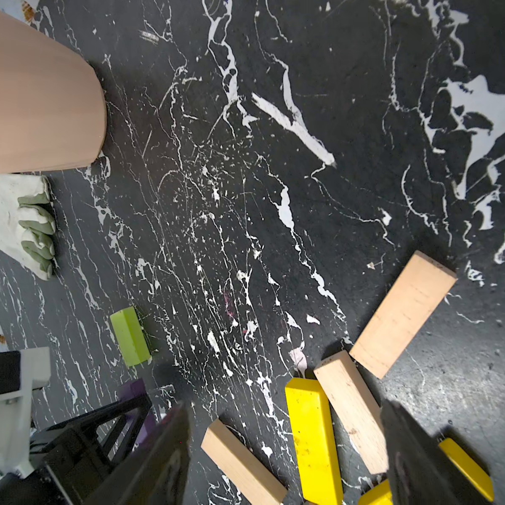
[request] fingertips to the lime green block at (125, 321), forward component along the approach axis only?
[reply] 18.9cm.
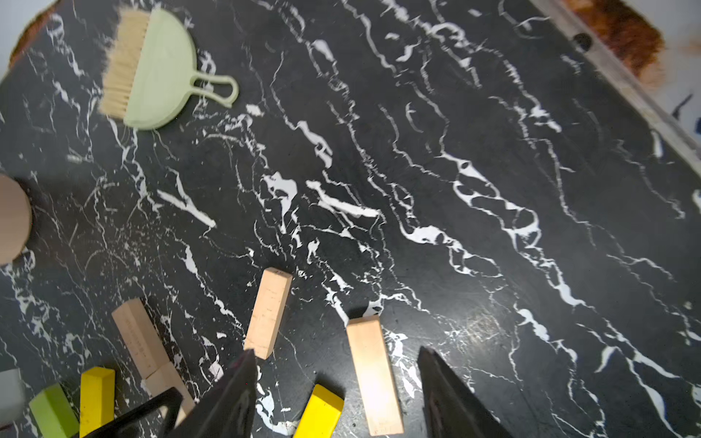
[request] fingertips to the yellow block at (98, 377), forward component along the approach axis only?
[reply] 10.3cm.
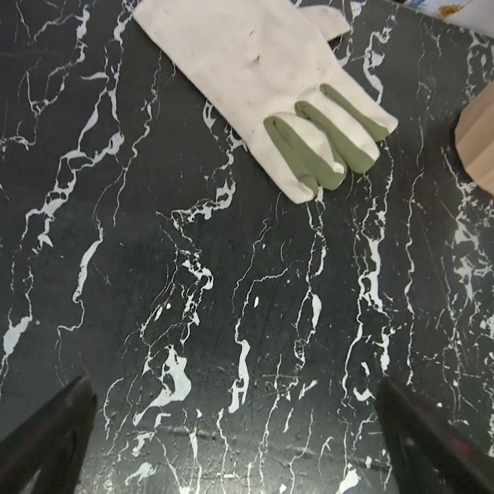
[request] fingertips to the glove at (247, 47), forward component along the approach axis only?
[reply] 27.4cm.
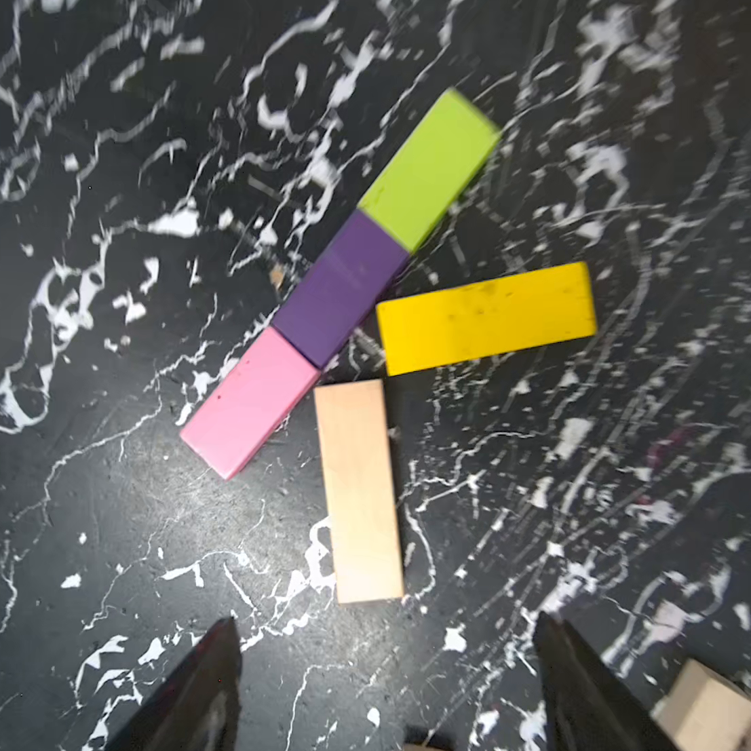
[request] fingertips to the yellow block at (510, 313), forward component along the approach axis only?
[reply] 12.2cm.
